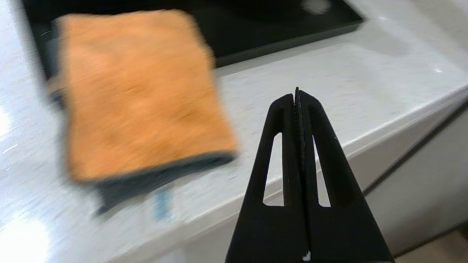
Teleop here, how wide is the orange cloth located at <147, 121> so I can set the jaws? Answer: roughly 11.1cm
What's the depth of the orange cloth located at <147, 121> in this frame? Answer: roughly 24.6cm
